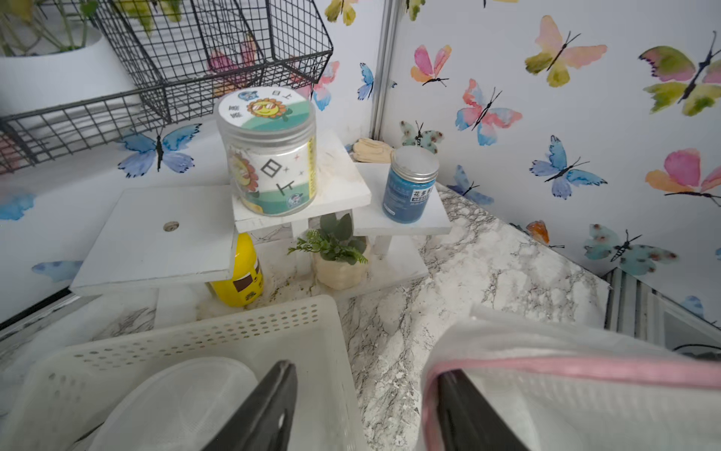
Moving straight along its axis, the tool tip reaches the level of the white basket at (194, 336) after 171mm.
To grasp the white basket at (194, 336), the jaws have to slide left.
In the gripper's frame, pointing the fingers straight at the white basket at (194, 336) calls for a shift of 219mm left and 175mm down.
